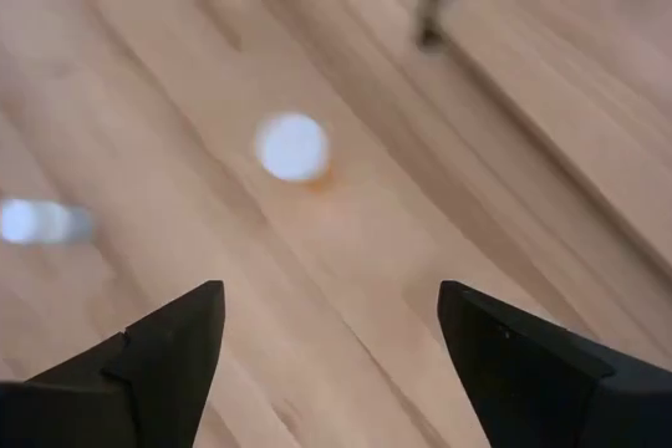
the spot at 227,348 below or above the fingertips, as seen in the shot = below
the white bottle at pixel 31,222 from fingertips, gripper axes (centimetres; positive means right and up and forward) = [-21.3, -4.7, 18.8]
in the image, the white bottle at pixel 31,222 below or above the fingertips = above
